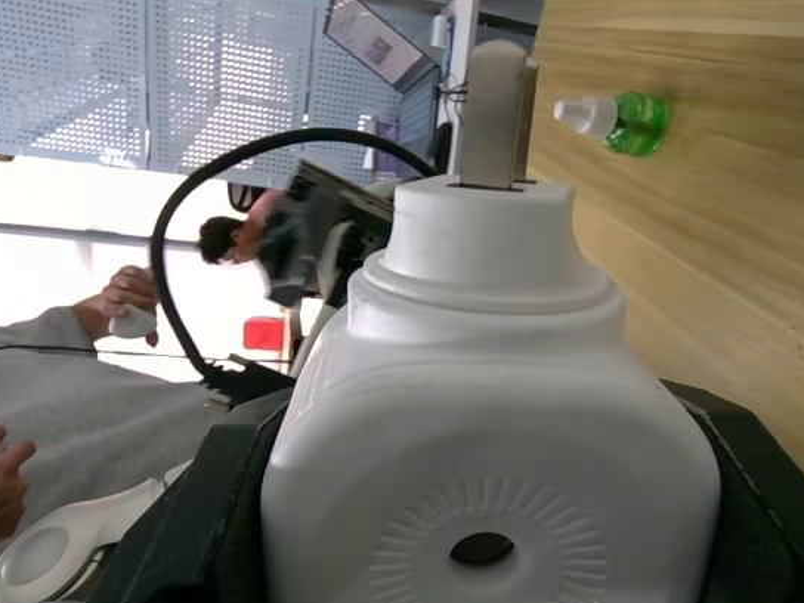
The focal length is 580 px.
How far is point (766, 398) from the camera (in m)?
0.314
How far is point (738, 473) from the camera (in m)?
0.067
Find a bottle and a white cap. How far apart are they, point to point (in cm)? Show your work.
Bottle: pixel (631, 120), depth ≈ 40.8 cm
White cap: pixel (591, 116), depth ≈ 40.1 cm
Difference in the image plane ≈ 3.1 cm
Depth difference = 40.8 − 40.1 = 0.7 cm
Total distance = √(difference in the image plane² + depth difference²) = √(3.1² + 0.7²) = 3.2 cm
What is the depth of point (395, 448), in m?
0.064
